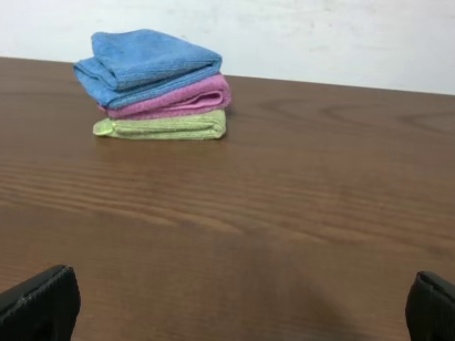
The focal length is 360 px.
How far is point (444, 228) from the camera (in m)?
0.332
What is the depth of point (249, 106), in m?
0.520
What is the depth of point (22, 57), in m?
0.679
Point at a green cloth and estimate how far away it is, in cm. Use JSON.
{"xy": [199, 126], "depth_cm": 43.2}
